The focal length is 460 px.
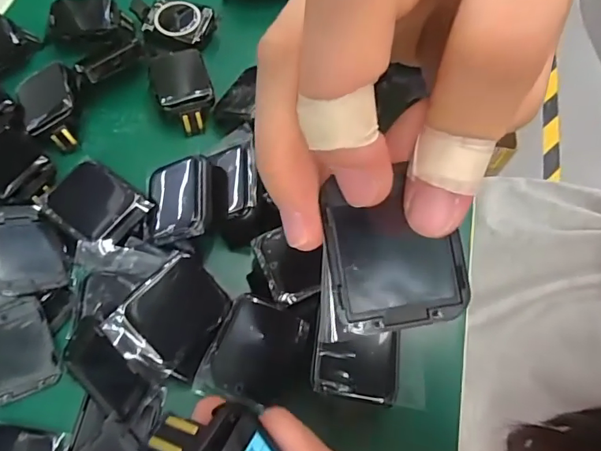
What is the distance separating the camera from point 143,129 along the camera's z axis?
25.1 centimetres

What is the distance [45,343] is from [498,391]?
319 millimetres

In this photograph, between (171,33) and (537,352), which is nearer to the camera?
(171,33)

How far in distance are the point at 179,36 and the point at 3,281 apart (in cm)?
16.8

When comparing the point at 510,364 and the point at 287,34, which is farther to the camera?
the point at 510,364

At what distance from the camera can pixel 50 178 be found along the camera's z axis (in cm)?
21.9

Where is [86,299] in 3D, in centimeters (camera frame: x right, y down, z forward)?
(-9.5, 3.2, 19.8)

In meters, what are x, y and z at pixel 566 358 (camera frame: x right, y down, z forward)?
(0.181, 0.091, 0.343)

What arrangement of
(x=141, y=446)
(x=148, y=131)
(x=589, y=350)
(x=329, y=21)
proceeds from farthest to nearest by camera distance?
(x=589, y=350), (x=148, y=131), (x=141, y=446), (x=329, y=21)

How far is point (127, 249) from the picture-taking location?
20.6 cm

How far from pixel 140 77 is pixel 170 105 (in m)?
0.034

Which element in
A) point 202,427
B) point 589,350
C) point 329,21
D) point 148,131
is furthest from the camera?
point 589,350

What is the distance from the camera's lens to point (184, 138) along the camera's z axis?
9.89 inches

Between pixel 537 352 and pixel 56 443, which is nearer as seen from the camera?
pixel 56 443

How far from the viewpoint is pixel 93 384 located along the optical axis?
192 mm

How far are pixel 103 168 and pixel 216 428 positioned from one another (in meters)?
0.153

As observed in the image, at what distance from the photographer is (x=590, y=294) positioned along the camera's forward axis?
13.66 inches

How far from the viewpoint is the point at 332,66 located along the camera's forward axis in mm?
88

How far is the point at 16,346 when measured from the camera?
7.60 inches

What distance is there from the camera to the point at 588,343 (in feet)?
1.097

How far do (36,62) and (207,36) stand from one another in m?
0.105

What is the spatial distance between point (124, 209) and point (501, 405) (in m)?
0.308

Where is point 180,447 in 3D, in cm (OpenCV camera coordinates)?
(-2.9, 5.3, 11.1)
